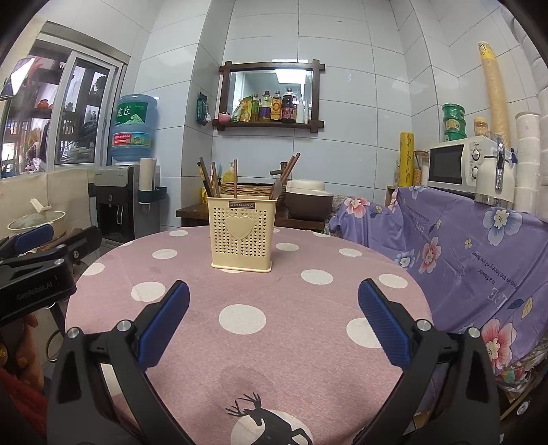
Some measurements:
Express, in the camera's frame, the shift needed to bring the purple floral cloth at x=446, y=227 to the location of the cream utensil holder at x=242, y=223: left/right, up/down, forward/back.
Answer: 73.0 cm to the left, 2.1 cm up, 19.8 cm back
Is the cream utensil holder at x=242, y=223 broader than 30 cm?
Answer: no
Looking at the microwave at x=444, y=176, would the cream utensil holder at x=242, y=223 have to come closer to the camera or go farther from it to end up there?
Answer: farther
